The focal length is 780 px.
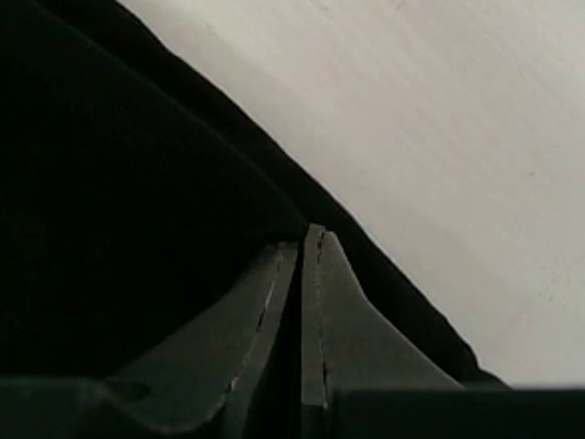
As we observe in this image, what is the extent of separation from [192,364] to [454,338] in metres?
0.14

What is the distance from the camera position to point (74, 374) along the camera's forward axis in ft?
0.66

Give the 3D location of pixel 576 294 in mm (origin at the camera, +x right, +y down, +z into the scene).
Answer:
(81, 21, 221)

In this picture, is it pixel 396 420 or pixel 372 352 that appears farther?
pixel 372 352

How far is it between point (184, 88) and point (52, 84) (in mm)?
33

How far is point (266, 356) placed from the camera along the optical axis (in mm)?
88

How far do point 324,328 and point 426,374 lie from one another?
0.02m

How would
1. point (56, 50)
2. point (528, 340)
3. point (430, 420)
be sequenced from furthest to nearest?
1. point (528, 340)
2. point (56, 50)
3. point (430, 420)

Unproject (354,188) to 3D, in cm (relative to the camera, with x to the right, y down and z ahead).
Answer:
(1.7, -0.9, 21.1)

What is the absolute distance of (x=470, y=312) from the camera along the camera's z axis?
0.710 feet

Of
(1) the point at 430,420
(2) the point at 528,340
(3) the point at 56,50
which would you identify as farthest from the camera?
(2) the point at 528,340

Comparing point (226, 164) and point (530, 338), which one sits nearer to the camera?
point (226, 164)

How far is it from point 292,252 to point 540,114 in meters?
0.12

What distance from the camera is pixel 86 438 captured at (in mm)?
35

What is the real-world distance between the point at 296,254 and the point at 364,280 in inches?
3.20

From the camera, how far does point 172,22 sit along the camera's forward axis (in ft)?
0.67

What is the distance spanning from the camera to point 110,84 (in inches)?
7.64

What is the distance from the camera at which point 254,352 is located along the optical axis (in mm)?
89

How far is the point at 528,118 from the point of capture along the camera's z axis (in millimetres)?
218

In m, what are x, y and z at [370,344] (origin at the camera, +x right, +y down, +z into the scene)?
(0.009, 0.014, 0.091)

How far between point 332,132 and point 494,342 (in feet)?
0.24

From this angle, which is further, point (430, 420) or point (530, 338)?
point (530, 338)

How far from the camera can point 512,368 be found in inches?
8.60
